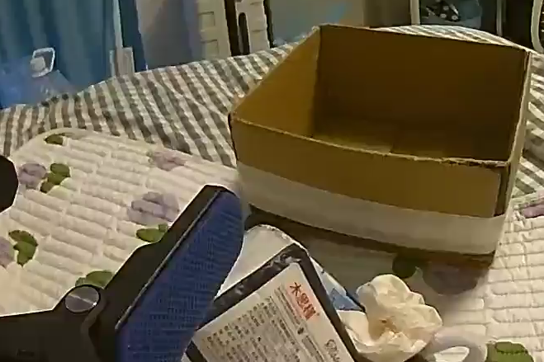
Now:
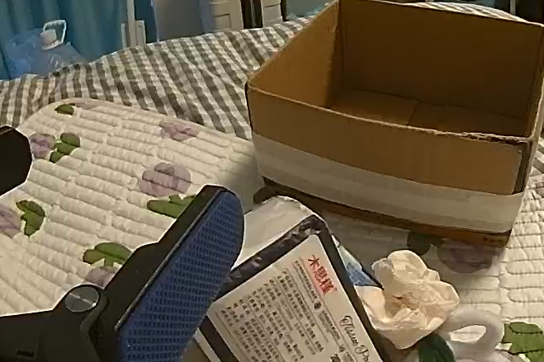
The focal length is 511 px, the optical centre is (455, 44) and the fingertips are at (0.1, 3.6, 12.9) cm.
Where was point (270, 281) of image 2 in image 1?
[253, 308]
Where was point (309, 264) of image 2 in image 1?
[292, 291]
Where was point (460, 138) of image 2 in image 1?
[439, 163]
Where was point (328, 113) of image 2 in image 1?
[310, 141]
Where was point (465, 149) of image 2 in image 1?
[445, 174]
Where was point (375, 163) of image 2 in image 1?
[357, 189]
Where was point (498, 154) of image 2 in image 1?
[477, 178]
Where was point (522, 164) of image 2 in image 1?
[501, 187]
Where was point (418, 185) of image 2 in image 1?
[401, 210]
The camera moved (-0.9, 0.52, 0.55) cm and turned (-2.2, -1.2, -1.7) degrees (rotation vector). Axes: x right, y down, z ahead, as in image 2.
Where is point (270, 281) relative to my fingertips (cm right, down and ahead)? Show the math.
Match in image 1: (253, 308)
Lens distortion: too large to triangulate
Depth by eye ≈ 19.9 cm
Right of the camera ≈ -8.2 cm
Down from the camera ≈ 10.6 cm
Offset = (right, down, depth) − fingertips = (-8.2, 10.6, 19.9) − (0.1, 3.6, 12.9) = (-8.3, 7.0, 7.0) cm
Between the fingers? no
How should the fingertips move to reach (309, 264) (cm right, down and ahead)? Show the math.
Match in image 1: (292, 291)
Lens distortion: too large to triangulate
Depth by eye ≈ 21.5 cm
Right of the camera ≈ -6.8 cm
Down from the camera ≈ 10.2 cm
Offset = (right, down, depth) − fingertips = (-6.8, 10.2, 21.5) − (0.1, 3.6, 12.9) = (-6.9, 6.6, 8.6) cm
Between the fingers? no
